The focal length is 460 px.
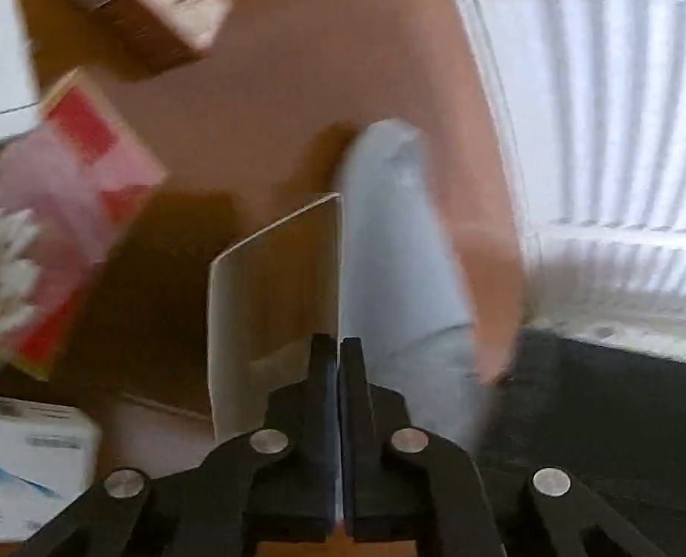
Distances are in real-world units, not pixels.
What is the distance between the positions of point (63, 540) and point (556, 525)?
3.02 inches

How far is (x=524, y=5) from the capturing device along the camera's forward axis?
1.670ft

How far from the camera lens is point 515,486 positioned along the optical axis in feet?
0.25

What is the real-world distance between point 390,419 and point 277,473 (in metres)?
0.03

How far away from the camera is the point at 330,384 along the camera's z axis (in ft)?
0.35

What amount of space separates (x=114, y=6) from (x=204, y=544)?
19.6 centimetres

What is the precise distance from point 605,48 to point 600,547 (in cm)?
66.4

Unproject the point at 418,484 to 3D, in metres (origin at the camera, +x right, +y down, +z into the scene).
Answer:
(0.013, 0.036, 0.076)

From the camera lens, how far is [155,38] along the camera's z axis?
0.17 m

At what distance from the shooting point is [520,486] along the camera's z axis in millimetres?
75

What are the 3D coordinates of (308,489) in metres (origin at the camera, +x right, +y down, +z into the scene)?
(-0.006, 0.037, 0.076)

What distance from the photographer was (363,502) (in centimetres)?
7.3

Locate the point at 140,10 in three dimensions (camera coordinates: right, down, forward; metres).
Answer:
(-0.084, -0.110, 0.157)

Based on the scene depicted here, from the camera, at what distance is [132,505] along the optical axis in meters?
0.07

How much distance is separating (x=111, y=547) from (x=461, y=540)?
0.05m

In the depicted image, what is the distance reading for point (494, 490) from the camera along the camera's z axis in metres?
0.07

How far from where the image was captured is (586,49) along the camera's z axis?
533mm
